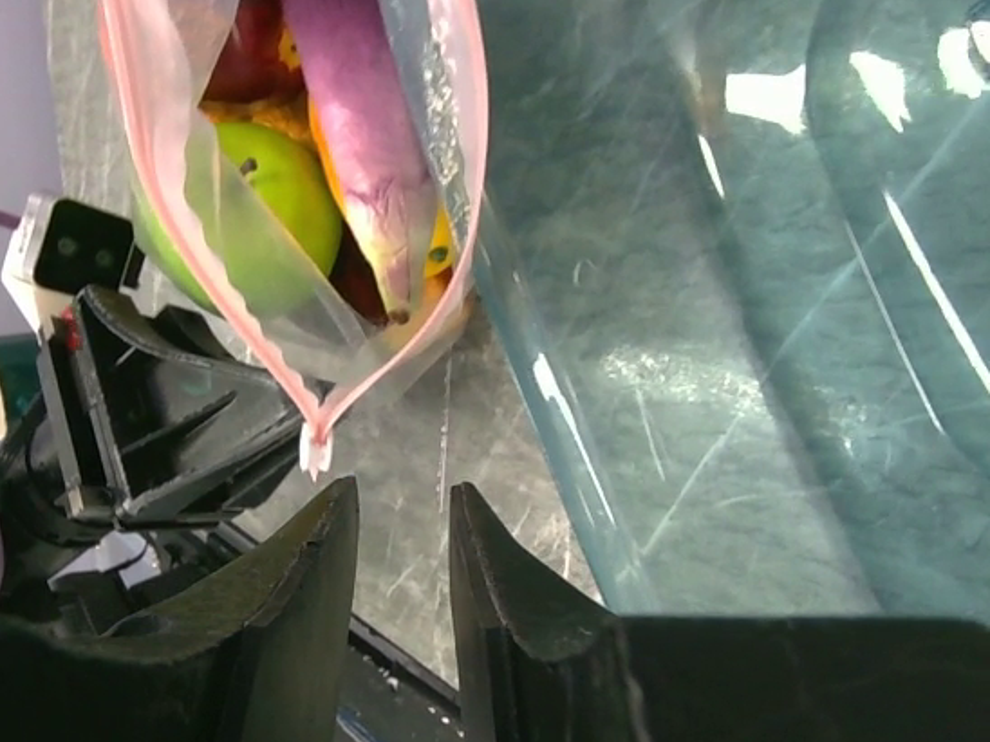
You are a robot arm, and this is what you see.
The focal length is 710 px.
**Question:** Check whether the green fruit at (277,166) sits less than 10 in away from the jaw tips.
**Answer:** yes

